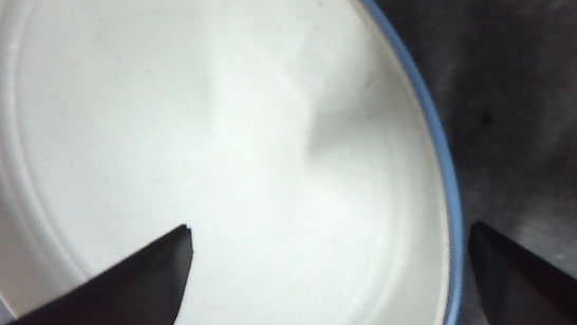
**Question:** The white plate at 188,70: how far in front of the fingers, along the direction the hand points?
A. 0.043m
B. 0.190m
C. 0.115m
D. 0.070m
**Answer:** D

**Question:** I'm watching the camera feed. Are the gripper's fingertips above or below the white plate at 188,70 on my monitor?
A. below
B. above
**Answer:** A

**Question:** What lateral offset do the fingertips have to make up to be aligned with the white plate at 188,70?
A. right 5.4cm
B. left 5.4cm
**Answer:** B

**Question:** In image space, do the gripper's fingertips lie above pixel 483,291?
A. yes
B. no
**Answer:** A

